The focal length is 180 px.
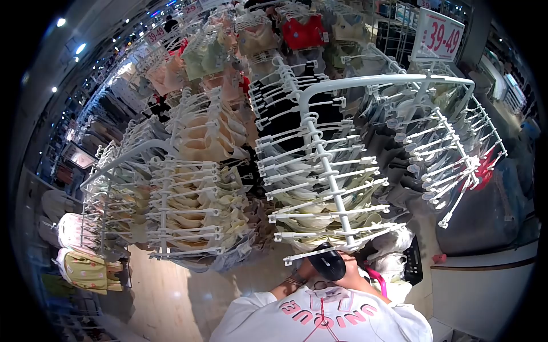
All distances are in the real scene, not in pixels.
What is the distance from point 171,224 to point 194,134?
0.409 metres

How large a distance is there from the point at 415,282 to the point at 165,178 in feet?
4.712

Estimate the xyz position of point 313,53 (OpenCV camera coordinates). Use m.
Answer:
(0.302, -1.051, 1.198)

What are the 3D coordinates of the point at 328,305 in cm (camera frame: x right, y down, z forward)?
(10.8, 27.1, 28.8)

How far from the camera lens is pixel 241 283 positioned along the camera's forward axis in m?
1.371

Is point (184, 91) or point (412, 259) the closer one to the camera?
point (184, 91)

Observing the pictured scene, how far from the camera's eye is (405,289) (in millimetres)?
673

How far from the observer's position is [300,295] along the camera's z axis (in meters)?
0.345

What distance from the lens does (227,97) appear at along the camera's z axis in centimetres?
124.7

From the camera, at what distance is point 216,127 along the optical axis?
1.751 feet

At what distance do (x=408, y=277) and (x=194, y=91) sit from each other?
238.8 cm

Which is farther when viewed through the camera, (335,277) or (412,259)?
(412,259)

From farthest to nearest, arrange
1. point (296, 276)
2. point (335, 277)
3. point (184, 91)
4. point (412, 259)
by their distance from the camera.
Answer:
point (412, 259) > point (184, 91) > point (296, 276) > point (335, 277)

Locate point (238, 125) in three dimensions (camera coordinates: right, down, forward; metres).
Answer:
(-0.168, -0.219, 0.715)

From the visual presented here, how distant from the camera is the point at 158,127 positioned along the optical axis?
672 millimetres

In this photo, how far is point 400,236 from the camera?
0.818 m

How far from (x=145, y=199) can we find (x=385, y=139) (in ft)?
3.055

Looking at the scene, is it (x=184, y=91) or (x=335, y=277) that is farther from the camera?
(x=184, y=91)

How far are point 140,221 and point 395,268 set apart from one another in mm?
1413

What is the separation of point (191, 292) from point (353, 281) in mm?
1776

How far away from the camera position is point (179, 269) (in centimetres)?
151.3

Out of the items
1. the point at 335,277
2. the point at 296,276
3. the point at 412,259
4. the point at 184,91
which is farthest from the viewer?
the point at 412,259

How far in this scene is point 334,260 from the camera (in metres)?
0.354
